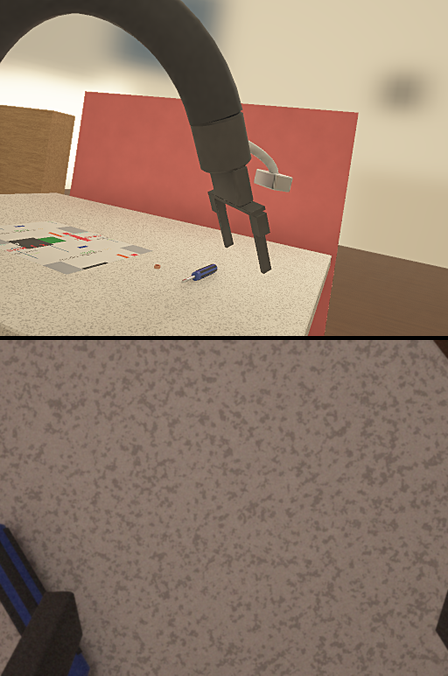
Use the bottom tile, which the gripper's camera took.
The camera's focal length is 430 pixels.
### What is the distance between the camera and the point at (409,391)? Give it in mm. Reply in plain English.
160 mm.

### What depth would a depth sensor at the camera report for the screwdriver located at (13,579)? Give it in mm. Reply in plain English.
Roughly 158 mm from the viewpoint.

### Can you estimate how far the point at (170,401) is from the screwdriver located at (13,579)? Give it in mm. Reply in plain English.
Roughly 89 mm.

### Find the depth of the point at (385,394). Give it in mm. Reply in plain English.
Roughly 161 mm from the viewpoint.

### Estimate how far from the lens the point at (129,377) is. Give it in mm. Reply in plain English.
Roughly 168 mm.

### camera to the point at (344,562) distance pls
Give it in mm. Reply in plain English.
The point at (344,562) sits about 163 mm away.

